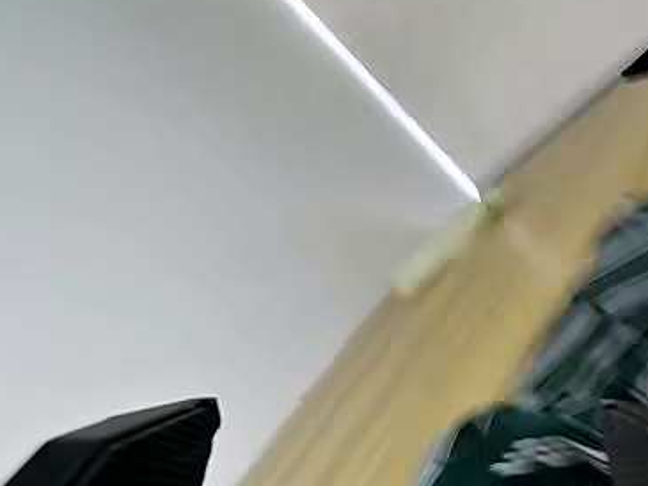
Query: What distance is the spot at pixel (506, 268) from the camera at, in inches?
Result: around 24.0 in
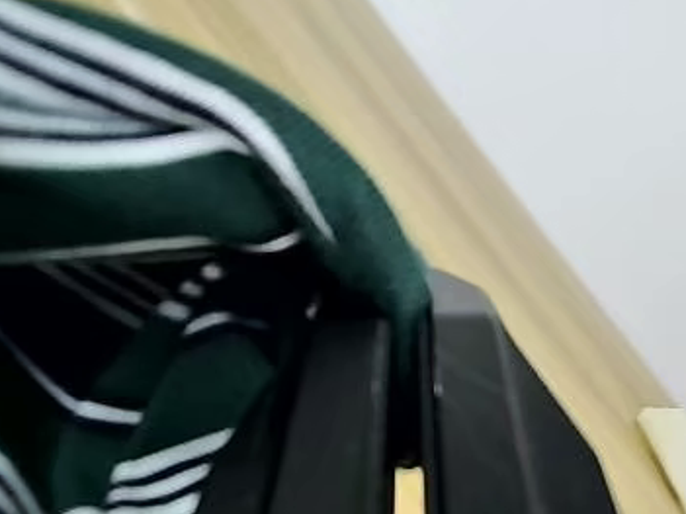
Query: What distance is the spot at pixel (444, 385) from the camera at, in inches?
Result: around 2.5 in
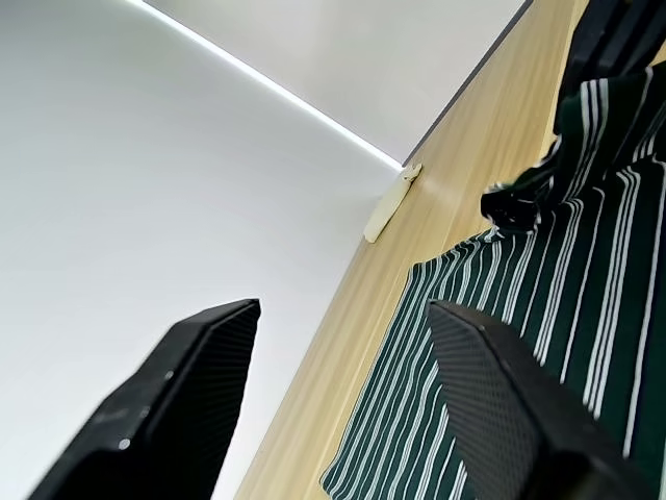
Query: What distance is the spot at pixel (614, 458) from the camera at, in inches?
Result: around 1.7 in
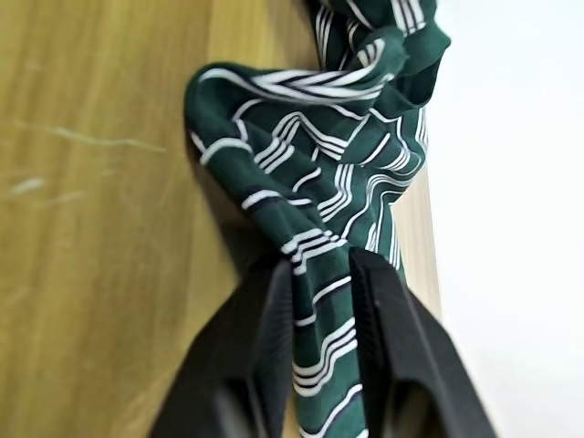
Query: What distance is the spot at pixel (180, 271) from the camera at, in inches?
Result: around 3.5 in
